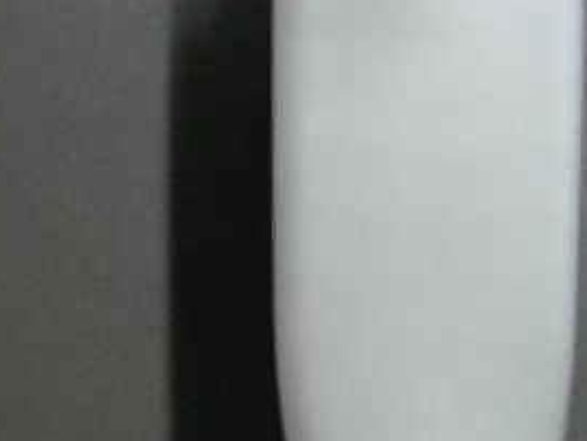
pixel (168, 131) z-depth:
18.9 centimetres
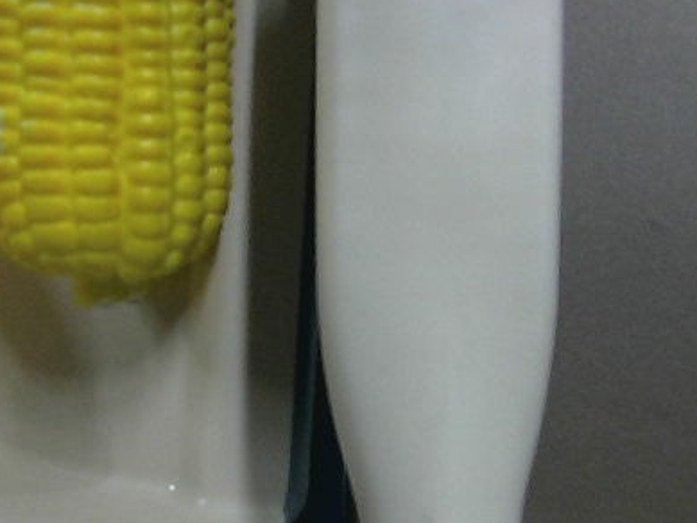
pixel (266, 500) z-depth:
20.8 centimetres
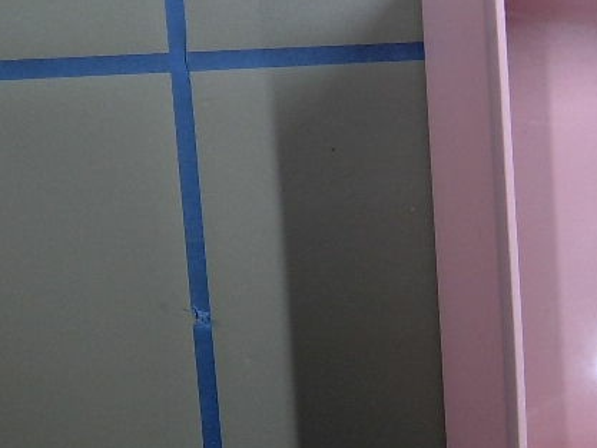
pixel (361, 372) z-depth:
36.8 centimetres
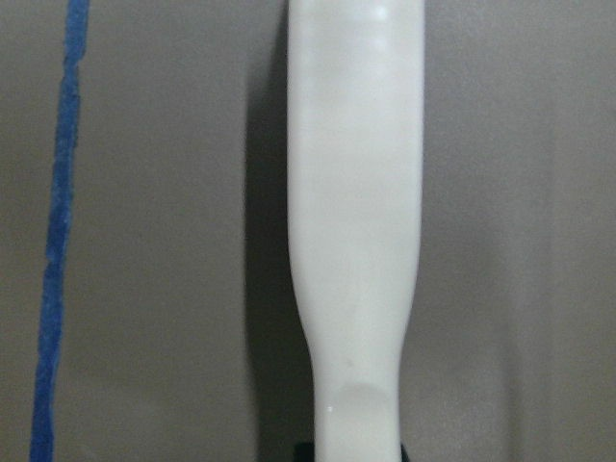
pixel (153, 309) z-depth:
18.9 centimetres
